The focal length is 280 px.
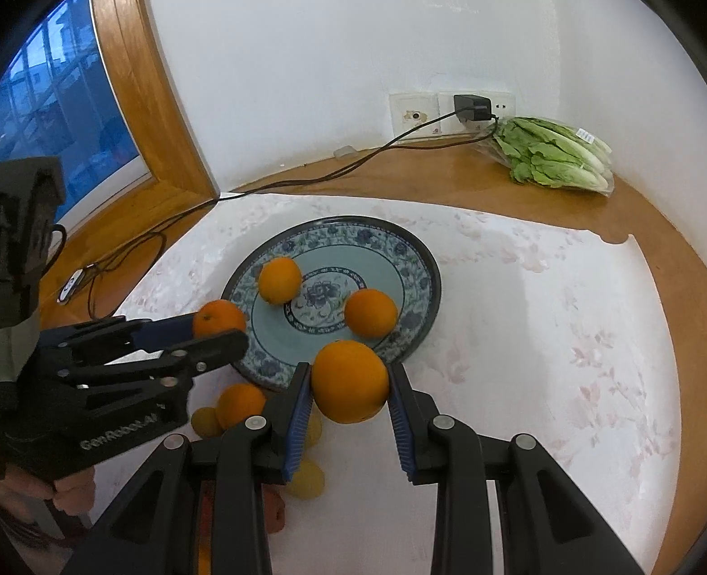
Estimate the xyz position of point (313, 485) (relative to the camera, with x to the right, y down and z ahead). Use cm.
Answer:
(-2.1, 10.2, 11.7)

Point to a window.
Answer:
(58, 108)

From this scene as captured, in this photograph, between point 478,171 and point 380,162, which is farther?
point 380,162

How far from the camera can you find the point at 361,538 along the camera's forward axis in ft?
0.342

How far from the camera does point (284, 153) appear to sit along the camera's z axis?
1.402 ft

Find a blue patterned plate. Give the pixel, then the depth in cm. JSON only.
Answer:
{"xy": [422, 266], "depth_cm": 21.0}

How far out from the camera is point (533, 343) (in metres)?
0.162

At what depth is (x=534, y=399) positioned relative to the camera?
137 millimetres

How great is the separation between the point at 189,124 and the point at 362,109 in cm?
29.0

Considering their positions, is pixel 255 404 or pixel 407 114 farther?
pixel 407 114

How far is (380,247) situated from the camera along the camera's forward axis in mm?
243

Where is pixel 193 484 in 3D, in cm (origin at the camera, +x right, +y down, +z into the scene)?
(-4.4, 5.4, 5.3)

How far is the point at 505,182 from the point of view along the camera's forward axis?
317 millimetres

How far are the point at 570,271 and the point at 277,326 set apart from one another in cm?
25.8

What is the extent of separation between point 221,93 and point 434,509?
1.760 ft

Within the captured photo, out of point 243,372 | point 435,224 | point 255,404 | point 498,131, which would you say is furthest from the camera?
point 498,131

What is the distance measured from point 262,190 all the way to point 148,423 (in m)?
0.397

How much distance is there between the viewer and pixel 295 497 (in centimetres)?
12.5

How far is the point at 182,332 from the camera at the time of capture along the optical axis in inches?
6.01
